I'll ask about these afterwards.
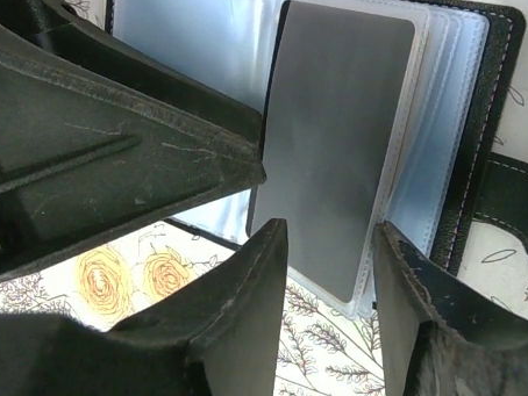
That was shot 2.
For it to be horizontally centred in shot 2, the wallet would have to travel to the left.
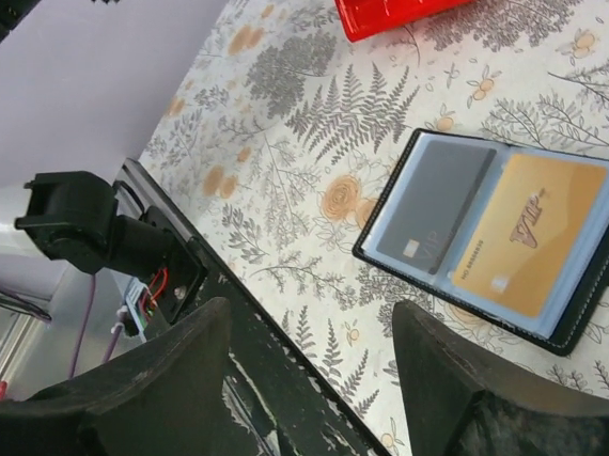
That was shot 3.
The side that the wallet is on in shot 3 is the right.
